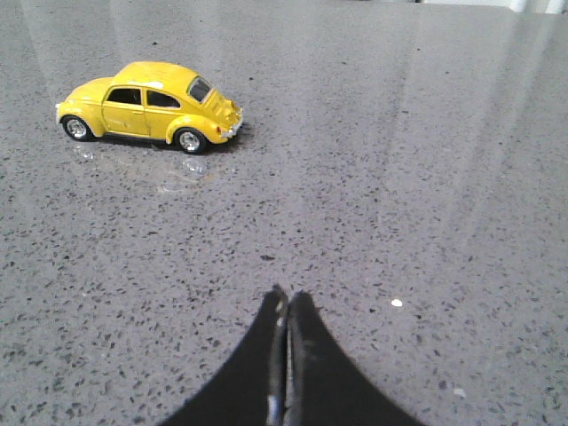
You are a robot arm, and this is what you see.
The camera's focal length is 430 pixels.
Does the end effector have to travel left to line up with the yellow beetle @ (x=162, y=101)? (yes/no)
Yes.
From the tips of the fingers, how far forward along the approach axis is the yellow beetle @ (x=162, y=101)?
Roughly 15 centimetres.
